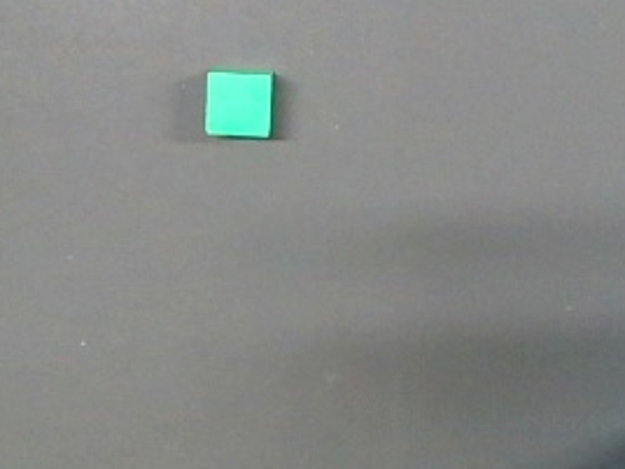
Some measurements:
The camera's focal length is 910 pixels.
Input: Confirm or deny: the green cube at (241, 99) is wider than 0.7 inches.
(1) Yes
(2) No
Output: 1
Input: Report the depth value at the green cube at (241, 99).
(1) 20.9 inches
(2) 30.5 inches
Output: 1
